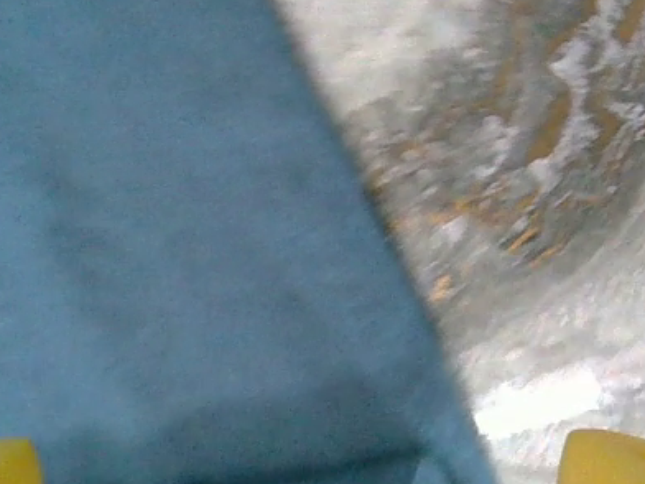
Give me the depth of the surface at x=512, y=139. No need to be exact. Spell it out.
twelve centimetres

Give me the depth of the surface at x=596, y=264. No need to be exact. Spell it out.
twelve centimetres

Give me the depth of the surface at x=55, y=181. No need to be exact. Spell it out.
fifteen centimetres

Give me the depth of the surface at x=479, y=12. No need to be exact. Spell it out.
eleven centimetres

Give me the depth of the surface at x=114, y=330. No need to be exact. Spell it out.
seventeen centimetres

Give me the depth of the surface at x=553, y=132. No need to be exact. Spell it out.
eleven centimetres

